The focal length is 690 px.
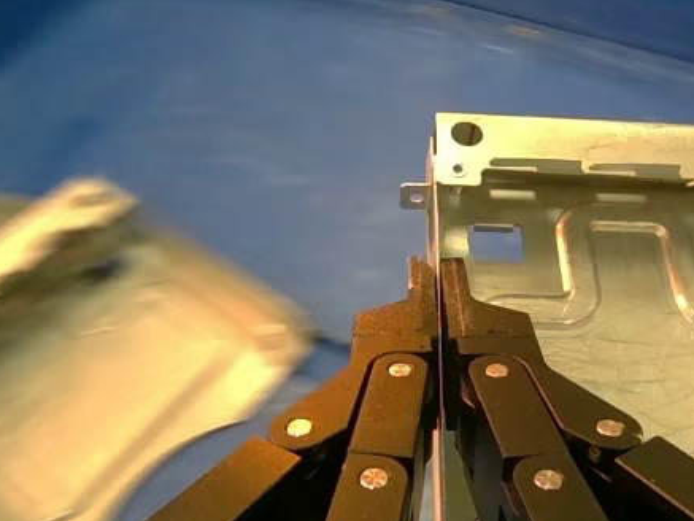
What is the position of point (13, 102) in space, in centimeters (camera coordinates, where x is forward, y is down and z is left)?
(40.1, -8.9, 18.6)

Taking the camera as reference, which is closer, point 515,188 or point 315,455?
point 315,455

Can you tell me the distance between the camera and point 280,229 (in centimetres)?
33.7

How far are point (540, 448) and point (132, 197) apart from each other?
29.8 centimetres

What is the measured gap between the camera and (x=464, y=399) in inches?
4.64

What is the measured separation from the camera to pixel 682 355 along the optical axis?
173 mm

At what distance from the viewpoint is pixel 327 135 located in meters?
0.377

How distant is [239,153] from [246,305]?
0.339 feet

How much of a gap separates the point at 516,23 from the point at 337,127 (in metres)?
0.146

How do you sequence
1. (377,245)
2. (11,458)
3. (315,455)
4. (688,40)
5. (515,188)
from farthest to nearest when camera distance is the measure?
(688,40)
(377,245)
(11,458)
(515,188)
(315,455)

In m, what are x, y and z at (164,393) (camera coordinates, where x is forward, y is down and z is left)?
(0.283, 0.053, 0.073)

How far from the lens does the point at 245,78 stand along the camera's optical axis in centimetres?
40.7

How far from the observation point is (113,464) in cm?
26.6

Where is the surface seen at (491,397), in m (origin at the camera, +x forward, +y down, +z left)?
(0.106, 0.021, -0.023)

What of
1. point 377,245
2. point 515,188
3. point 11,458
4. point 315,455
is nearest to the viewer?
point 315,455

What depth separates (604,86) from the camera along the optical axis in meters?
0.395

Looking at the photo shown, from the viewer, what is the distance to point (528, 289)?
7.22 inches

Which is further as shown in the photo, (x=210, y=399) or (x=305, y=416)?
(x=210, y=399)

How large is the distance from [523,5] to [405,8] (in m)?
0.074

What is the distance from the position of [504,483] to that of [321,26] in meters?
0.389

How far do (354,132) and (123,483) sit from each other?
211 millimetres

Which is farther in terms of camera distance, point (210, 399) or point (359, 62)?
point (359, 62)

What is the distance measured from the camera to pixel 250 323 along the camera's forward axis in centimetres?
29.9
